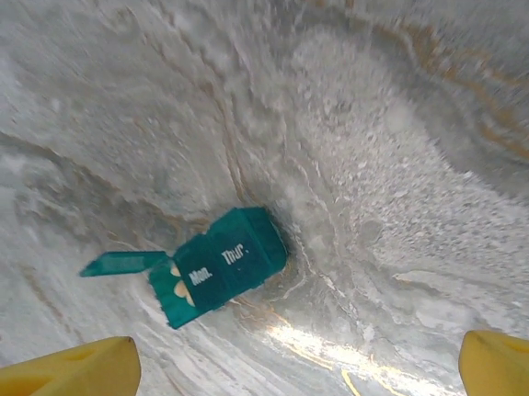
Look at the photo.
How far forward of the tool tip is the pill box @ (225, 261), along the tool axis (mm)? No need to be exact.

91 mm

quick check: the pill box @ (225, 261) left or right of the tool tip

Left

